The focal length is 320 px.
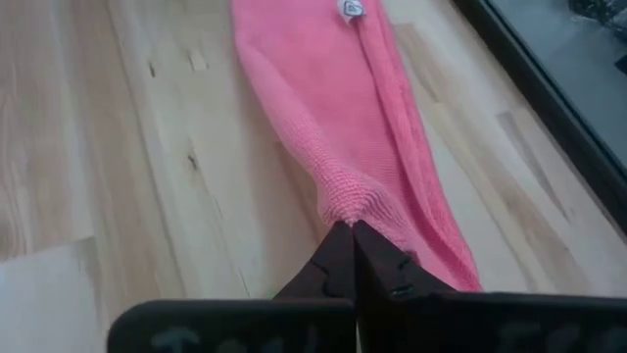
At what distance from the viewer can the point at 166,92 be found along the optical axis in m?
0.212

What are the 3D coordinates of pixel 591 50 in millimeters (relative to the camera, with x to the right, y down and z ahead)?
(1769, -819, 2014)

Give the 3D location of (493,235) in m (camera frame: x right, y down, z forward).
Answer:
(0.127, 0.041, 0.224)

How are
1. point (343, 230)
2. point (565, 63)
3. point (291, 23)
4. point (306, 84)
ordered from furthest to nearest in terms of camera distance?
point (565, 63)
point (291, 23)
point (306, 84)
point (343, 230)

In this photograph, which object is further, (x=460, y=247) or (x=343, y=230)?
(x=460, y=247)

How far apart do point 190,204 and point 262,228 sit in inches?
1.74

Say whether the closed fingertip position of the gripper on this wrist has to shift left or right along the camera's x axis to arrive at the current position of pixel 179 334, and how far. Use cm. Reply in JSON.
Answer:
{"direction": "left", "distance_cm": 2.6}

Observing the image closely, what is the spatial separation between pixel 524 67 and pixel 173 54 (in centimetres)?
30.5

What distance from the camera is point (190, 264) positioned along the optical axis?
0.171 metres

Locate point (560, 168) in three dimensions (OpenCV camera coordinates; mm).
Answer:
(210, -8, 268)

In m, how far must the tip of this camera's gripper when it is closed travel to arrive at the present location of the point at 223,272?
0.095

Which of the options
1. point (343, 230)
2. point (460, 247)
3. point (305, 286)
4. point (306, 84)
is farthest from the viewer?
point (306, 84)

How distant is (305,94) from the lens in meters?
0.229

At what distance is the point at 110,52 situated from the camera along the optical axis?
0.704 ft

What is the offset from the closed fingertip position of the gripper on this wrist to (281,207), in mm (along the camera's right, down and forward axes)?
(-32, 0, 88)

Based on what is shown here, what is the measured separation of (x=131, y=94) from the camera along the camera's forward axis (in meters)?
0.205

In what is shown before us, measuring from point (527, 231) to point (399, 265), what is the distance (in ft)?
0.699

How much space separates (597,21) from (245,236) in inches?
120.37

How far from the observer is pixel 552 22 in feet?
6.747

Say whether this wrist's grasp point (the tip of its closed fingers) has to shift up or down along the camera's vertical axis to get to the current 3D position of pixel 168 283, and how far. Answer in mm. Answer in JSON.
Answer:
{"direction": "down", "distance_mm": 37}

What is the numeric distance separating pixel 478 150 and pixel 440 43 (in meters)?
0.117

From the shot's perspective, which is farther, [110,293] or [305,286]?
[110,293]

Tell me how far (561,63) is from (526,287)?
7.462 ft

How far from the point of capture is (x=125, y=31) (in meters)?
0.225

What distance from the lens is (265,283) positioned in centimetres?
17.6

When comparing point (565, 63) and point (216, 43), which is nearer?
point (216, 43)

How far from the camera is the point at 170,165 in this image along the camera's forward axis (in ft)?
0.629
